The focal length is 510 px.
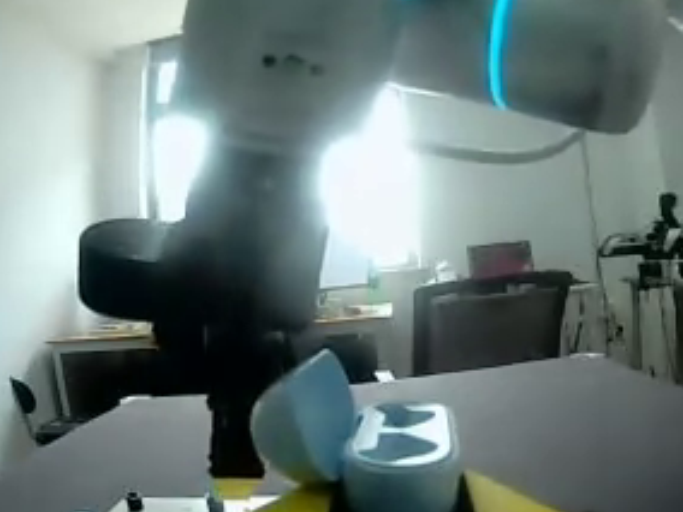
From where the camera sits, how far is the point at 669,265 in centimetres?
185.3

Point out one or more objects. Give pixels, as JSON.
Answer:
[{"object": "earbud case", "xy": [383, 465]}]

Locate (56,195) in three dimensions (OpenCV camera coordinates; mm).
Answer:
(-1539, -337, 2404)

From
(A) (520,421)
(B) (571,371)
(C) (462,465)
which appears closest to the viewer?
(C) (462,465)

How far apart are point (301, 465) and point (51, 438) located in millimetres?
2031

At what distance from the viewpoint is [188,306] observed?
207mm

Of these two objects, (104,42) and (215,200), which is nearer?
(215,200)

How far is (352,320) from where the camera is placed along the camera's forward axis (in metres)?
2.041

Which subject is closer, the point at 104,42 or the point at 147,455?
the point at 147,455

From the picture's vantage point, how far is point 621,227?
2624 millimetres

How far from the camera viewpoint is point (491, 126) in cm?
274.5

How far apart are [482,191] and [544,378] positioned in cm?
228.5

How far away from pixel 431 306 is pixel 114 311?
104.6cm

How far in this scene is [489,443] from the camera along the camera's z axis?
0.376 m

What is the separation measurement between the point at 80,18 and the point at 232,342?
9.952ft

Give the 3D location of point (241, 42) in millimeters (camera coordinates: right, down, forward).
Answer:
(-38, -79, 172)

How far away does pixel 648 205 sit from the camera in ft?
8.019

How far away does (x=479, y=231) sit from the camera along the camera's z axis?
270.4 centimetres
